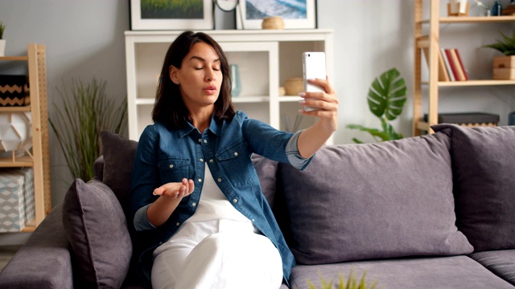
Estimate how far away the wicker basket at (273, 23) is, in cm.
381.6
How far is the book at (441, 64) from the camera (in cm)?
400.4
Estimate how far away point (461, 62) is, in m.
4.051
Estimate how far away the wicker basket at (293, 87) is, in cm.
383.2
